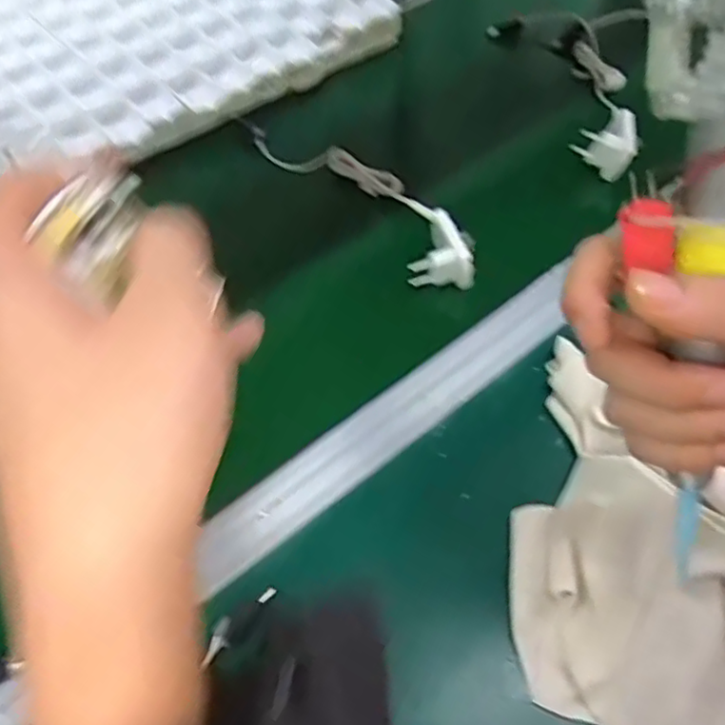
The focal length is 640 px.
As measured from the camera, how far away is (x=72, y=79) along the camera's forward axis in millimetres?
684

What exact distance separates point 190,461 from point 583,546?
0.949 feet

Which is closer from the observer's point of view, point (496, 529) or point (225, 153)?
point (496, 529)

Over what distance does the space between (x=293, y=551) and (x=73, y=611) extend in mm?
265

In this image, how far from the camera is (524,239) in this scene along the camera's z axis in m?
0.688

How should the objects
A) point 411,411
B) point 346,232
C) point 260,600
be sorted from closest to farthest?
point 260,600 < point 411,411 < point 346,232

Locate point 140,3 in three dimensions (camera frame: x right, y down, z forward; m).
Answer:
(-0.269, -0.434, 0.779)

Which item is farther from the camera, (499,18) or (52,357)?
(499,18)

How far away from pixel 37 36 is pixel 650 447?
0.791 meters

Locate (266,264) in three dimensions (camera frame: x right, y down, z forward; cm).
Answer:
(-9.3, -9.5, 62.7)

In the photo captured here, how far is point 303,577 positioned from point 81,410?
0.881ft

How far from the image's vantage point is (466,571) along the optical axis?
0.407 meters

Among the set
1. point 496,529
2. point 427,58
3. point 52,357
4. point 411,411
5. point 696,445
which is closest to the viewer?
point 52,357

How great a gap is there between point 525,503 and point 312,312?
0.984ft

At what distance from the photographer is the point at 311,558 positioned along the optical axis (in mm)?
398

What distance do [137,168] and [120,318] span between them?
499mm

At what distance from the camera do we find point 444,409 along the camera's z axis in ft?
1.531

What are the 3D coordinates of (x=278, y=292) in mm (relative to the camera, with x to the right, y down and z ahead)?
(-83, -69, 634)

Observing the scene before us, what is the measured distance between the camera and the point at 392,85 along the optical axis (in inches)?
30.94

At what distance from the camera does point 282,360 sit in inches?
25.86

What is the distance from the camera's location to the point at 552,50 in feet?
2.459

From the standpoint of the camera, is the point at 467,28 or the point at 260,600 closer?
the point at 260,600

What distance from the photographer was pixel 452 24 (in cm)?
77.2
